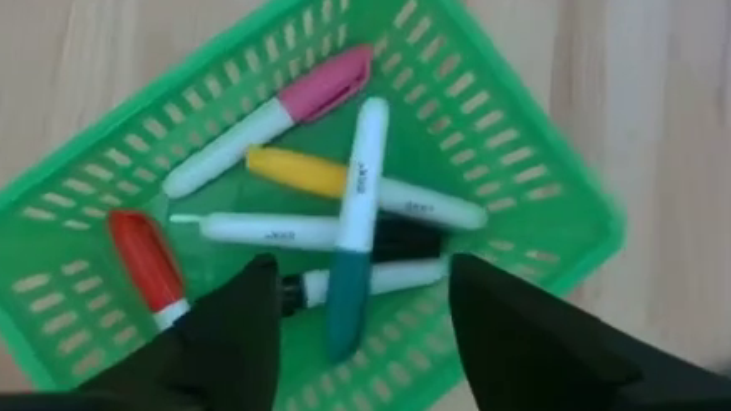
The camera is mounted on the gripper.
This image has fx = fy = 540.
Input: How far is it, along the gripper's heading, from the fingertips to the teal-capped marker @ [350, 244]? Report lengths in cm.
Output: About 5.9 centimeters, forward only.
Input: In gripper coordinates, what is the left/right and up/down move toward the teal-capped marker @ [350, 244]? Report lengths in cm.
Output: It's 0.2 centimeters right and 2.3 centimeters down.
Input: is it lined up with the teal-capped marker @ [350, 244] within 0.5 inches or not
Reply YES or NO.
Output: NO
